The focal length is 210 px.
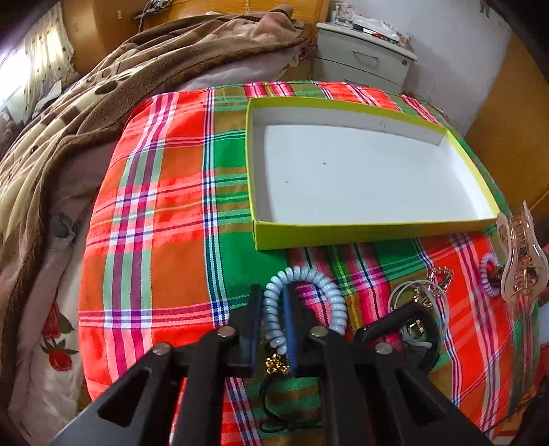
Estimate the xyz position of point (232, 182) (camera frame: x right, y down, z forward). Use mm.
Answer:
(-32, -44, 166)

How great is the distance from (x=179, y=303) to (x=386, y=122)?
0.28 metres

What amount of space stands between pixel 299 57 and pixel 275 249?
86.6 centimetres

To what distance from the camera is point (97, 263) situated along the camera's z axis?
4.92 inches

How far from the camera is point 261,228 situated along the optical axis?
11.3cm

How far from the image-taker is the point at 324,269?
13.6 centimetres

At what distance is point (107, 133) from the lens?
9.31 inches

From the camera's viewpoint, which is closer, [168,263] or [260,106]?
[168,263]

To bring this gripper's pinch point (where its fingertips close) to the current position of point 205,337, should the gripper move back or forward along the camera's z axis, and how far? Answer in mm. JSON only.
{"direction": "back", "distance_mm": 57}

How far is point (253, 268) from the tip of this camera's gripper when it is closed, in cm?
1.8

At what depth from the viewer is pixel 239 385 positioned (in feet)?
0.33

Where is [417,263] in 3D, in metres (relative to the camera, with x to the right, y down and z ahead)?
(0.116, 0.022, 0.138)

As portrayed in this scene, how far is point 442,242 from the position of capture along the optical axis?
0.490 feet

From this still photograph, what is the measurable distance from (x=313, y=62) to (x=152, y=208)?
888 mm

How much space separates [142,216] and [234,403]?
5.90 inches

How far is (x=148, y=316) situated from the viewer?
11.3cm

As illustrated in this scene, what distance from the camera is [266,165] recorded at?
17.4 cm

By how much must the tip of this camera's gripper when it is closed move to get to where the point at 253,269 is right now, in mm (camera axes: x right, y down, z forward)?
(-11, -13, 2)

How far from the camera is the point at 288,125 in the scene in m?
0.20

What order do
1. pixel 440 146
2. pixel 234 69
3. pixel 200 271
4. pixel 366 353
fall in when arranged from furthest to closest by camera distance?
pixel 234 69, pixel 440 146, pixel 200 271, pixel 366 353

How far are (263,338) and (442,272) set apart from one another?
0.498ft

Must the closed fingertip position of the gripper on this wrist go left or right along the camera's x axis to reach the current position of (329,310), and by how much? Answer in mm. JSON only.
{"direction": "right", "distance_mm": 36}

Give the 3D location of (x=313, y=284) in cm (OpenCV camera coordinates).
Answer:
(2.6, 3.0, 12.9)

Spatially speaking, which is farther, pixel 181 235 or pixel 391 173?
pixel 391 173

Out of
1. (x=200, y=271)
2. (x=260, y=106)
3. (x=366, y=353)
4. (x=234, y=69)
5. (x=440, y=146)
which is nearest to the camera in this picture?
(x=366, y=353)

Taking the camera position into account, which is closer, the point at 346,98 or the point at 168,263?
the point at 168,263

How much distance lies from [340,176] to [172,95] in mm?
253
